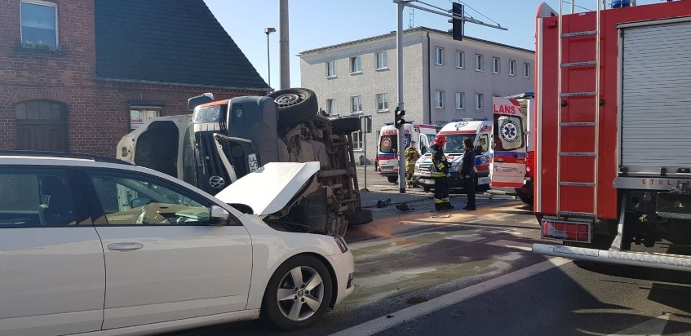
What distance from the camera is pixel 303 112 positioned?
846 cm

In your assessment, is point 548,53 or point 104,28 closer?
point 548,53

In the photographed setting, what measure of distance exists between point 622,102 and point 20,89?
1223 centimetres

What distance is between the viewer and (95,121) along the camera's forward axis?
13.9m

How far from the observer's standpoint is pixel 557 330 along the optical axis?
4958 mm

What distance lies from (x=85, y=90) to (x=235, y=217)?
1077 cm

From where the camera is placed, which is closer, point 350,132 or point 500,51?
point 350,132

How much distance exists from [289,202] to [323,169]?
13.4 feet

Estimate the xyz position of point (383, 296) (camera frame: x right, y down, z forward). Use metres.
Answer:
(0.39, 1.34, 6.04)

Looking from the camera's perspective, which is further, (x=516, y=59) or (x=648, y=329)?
(x=516, y=59)

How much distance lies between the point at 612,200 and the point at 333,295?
114 inches

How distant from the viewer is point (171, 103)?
50.0ft

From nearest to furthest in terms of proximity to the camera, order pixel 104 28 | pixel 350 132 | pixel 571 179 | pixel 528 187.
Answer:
pixel 571 179, pixel 350 132, pixel 528 187, pixel 104 28

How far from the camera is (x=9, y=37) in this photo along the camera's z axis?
1263 cm

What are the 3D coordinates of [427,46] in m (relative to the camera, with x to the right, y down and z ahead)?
(5.41, -8.03, 38.38)

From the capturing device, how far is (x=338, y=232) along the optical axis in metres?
9.54

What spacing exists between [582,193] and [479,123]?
15278 mm

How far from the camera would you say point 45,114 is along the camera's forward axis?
13346mm

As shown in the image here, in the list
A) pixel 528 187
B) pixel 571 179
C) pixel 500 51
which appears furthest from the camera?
pixel 500 51

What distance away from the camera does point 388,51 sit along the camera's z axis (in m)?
40.1

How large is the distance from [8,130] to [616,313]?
12.4 m

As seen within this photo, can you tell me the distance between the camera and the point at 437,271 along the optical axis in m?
7.16

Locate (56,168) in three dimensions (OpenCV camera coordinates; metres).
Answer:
(-2.03, 0.00, 4.07)
